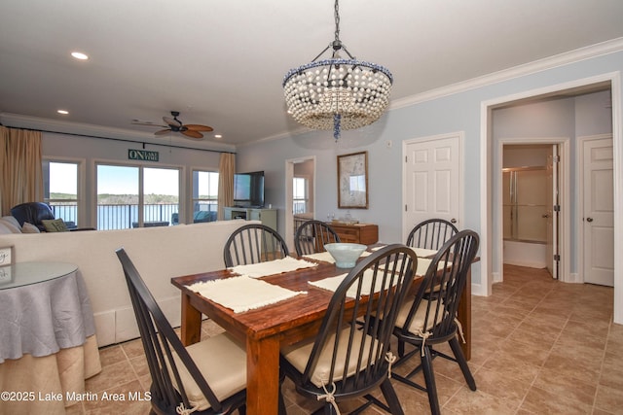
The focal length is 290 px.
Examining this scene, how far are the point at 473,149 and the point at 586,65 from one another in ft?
3.82

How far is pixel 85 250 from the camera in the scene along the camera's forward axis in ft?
6.97

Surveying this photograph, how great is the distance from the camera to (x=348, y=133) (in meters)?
4.80

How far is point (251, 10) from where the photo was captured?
213 centimetres

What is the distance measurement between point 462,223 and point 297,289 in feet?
9.20

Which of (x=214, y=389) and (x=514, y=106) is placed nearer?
(x=214, y=389)

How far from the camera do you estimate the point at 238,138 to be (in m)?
6.71

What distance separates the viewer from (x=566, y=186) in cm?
394

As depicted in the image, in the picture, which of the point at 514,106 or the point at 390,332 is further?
the point at 514,106

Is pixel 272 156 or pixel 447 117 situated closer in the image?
pixel 447 117

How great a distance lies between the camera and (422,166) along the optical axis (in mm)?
3838

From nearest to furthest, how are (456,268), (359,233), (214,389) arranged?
1. (214,389)
2. (456,268)
3. (359,233)

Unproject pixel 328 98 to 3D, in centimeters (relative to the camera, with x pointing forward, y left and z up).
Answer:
(171, -10, 64)

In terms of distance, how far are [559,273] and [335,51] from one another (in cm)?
446

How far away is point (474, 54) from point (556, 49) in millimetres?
709

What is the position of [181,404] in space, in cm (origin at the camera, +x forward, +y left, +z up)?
(97, 43, -66)

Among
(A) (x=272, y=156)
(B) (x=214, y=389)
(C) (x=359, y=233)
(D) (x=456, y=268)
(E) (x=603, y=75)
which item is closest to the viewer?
(B) (x=214, y=389)

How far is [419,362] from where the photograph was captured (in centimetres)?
210

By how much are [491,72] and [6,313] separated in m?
4.35

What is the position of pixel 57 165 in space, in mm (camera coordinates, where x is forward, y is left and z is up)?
(5441, 4758, 785)

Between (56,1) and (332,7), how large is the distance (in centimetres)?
194

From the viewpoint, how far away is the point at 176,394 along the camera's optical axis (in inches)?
41.1

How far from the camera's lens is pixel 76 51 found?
2750mm
